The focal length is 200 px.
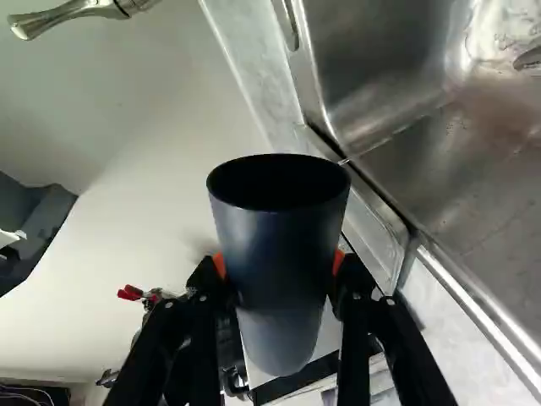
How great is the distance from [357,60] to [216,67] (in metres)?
0.25

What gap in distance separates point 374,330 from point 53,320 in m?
1.14

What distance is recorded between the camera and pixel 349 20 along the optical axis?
0.24 meters

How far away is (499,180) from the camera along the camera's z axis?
0.21m

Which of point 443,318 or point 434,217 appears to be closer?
point 434,217

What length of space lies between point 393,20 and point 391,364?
14.01 inches

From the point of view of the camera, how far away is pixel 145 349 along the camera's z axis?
0.311 feet

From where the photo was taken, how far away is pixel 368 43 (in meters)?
0.26

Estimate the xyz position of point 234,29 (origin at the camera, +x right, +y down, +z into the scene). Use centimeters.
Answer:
(-6.9, -28.8, 31.6)

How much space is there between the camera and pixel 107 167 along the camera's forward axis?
1.393 feet

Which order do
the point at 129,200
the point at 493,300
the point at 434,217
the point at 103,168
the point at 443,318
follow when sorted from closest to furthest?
the point at 493,300, the point at 434,217, the point at 443,318, the point at 103,168, the point at 129,200

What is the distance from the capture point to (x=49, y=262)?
1.789ft

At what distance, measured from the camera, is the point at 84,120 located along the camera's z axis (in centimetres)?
36.0

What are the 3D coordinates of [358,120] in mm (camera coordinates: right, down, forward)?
(124, -138, 309)

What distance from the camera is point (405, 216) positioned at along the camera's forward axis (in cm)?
22.8

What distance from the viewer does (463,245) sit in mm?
191

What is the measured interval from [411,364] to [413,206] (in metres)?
0.19

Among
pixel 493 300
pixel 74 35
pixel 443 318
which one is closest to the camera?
pixel 493 300

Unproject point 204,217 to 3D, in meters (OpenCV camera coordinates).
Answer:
(-0.218, 0.022, 0.595)

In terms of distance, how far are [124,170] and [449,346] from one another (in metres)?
0.66

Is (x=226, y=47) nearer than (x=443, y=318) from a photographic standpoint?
No

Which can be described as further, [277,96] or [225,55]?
[277,96]

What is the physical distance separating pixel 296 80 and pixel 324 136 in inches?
4.19
